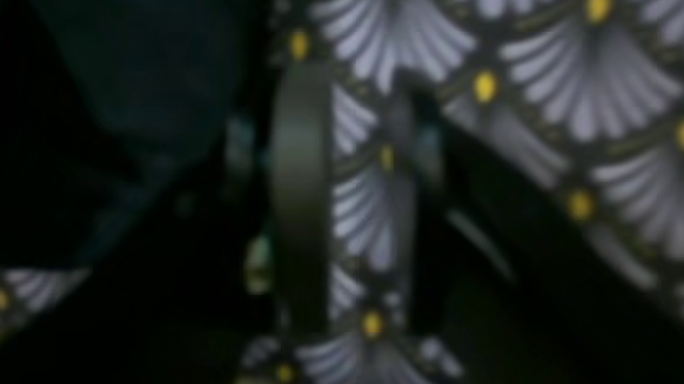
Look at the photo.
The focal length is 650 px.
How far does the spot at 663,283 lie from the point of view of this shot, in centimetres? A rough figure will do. 13 centimetres
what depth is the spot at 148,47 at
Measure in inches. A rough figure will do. 5 inches
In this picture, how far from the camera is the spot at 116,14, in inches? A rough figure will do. 5 inches
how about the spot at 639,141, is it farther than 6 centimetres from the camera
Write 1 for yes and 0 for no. 1
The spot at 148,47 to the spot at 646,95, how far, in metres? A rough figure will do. 0.10 metres
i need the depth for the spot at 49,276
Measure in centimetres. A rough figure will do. 16 centimetres
